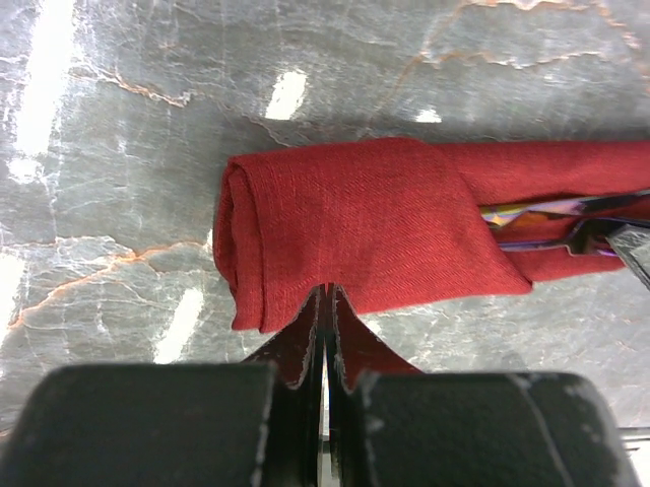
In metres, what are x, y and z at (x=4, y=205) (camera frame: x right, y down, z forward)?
(-0.108, -0.013, 0.131)

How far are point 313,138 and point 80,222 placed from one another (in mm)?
91

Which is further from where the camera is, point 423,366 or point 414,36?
point 423,366

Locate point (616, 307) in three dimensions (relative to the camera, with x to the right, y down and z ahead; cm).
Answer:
(24.8, 5.4, 34.0)

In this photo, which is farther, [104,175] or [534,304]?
[534,304]

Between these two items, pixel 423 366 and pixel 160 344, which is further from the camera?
pixel 423 366

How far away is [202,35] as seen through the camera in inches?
4.80

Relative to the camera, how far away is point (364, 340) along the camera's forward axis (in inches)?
3.75

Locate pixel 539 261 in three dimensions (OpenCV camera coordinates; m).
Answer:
(0.116, 0.009, 0.220)

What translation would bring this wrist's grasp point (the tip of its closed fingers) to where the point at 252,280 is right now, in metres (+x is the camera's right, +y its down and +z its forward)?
(-0.029, -0.005, 0.006)

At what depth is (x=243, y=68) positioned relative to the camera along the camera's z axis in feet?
0.431

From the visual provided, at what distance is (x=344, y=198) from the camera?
0.476 ft

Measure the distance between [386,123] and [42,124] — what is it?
4.69 inches

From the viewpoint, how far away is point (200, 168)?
146 millimetres

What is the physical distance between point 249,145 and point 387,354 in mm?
96

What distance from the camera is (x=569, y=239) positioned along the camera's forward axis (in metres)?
0.221

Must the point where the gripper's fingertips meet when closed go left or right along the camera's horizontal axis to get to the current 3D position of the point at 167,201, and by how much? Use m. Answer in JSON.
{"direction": "left", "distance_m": 0.060}

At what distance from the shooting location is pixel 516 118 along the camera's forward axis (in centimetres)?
18.2

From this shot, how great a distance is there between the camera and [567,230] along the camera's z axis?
21.8 cm

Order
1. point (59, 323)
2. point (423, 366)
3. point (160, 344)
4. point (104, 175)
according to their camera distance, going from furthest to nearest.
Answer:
point (423, 366)
point (160, 344)
point (59, 323)
point (104, 175)

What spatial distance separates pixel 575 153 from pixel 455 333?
0.140 m

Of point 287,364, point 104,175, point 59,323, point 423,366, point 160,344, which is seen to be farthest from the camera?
point 423,366

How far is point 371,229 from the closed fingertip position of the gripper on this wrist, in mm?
31

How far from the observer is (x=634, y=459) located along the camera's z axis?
2.395 ft

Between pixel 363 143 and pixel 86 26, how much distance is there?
0.094 m

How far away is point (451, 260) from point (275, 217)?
0.269ft

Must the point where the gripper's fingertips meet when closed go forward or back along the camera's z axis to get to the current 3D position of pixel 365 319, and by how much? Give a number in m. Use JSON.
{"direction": "forward", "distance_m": 0.080}
